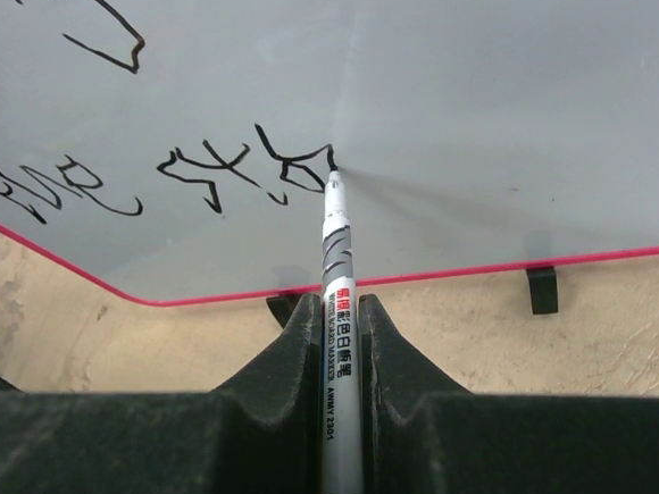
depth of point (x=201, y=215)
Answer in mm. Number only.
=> 241
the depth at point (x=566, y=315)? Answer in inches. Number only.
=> 10.2
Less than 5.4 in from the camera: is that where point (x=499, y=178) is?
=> no
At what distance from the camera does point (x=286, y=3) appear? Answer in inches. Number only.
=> 5.4
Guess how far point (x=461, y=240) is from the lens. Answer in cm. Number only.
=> 23.2
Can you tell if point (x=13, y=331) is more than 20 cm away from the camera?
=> yes
